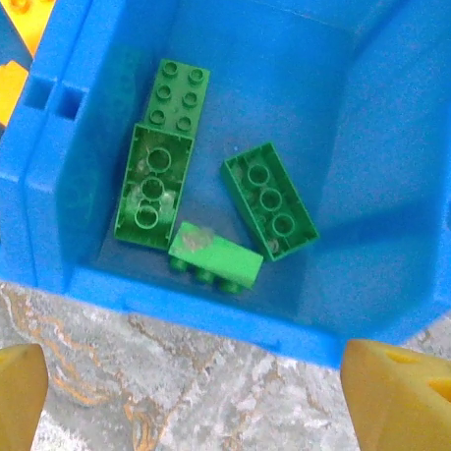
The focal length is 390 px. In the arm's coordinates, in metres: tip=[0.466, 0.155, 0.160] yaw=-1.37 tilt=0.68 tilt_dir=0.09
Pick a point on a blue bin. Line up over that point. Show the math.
Blue bin: pixel (352, 73)
Spot straight below the gripper: (173, 330)
Offset right in the picture ~ 0.123 m
Offset up in the picture ~ 0.166 m
Picture right, in the arm's axes = (cos(yaw), sin(yaw)) = (cos(-1.37), sin(-1.37)) = (0.199, -0.980)
Picture up, in the arm's axes = (-sin(yaw), cos(yaw)) = (0.980, 0.199)
Move = offset right * picture right + offset up * picture up = 0.123 * (0.199, -0.980) + 0.166 * (0.980, 0.199) = (0.187, -0.088) m
New position = tip + move = (0.466, 0.155) + (0.187, -0.088) = (0.653, 0.067) m
Distance to move = sqrt(0.187**2 + (-0.088)**2) = 0.207 m
Lined up before moving (within 0.02 m)? 0.207 >= 0.02, so no
